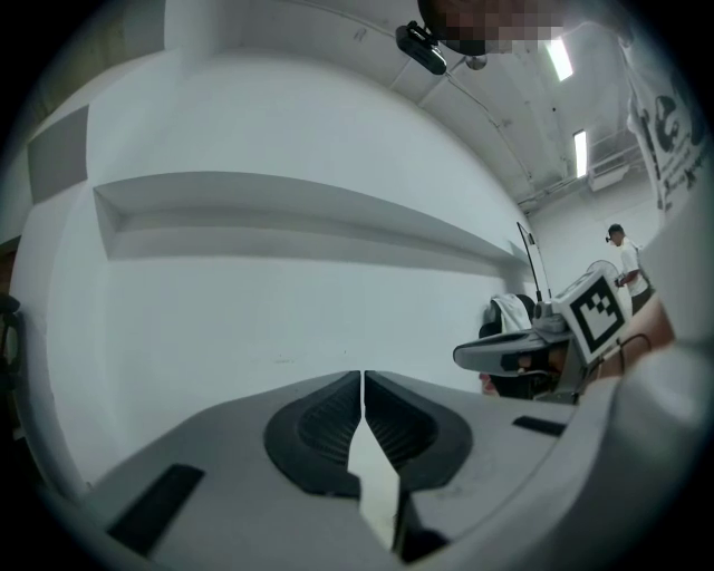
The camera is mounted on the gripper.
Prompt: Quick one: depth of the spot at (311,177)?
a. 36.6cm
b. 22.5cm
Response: a. 36.6cm

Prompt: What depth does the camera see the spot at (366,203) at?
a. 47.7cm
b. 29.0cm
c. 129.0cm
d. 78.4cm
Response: a. 47.7cm

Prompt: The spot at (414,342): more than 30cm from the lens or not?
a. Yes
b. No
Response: a. Yes

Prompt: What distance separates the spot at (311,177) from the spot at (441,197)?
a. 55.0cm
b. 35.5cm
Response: a. 55.0cm

